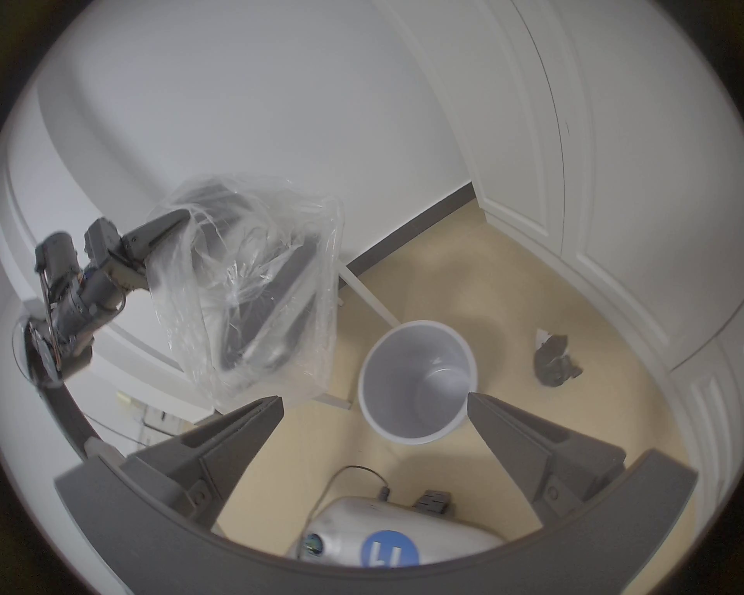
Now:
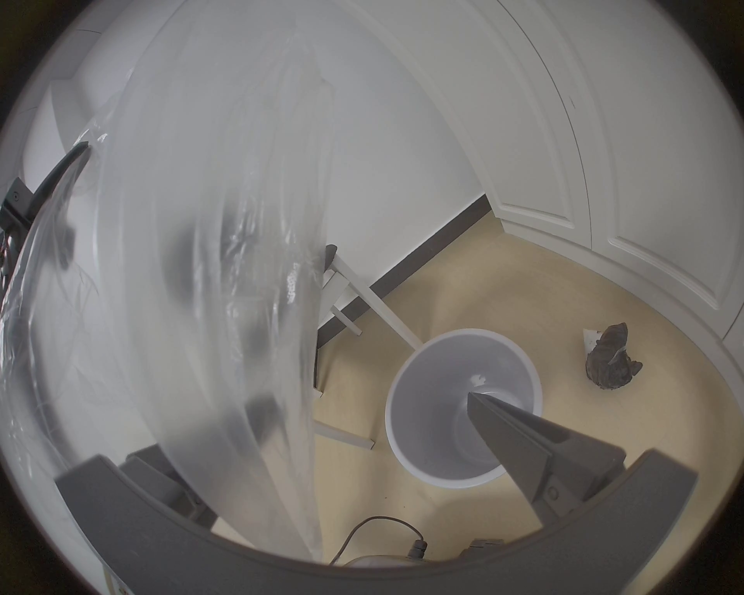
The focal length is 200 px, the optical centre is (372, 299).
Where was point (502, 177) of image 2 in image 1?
[489, 174]
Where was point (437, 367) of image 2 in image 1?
[404, 347]
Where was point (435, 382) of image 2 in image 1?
[402, 358]
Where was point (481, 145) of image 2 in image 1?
[473, 140]
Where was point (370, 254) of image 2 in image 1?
[355, 230]
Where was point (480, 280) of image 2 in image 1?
[456, 266]
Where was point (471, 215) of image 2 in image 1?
[456, 199]
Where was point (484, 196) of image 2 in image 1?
[470, 184]
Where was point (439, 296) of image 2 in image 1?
[417, 277]
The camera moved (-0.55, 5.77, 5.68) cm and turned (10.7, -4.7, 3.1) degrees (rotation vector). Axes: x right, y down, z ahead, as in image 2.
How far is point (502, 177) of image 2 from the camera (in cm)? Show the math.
Same point in image 1: (489, 174)
Lens distortion: too large to triangulate
Depth by eye ≈ 47.9 cm
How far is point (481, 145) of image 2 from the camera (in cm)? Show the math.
Same point in image 1: (473, 140)
Lens distortion: too large to triangulate
Depth by eye ≈ 44.9 cm
